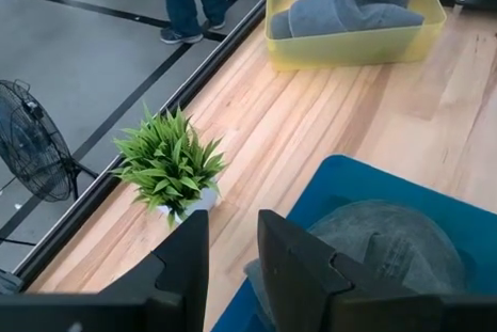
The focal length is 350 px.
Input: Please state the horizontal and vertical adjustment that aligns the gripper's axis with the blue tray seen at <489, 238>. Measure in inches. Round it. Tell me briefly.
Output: Adjust 10 inches to the right and 5 inches down.
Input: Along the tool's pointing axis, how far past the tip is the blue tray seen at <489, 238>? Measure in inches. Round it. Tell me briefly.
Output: Around 7 inches to go.
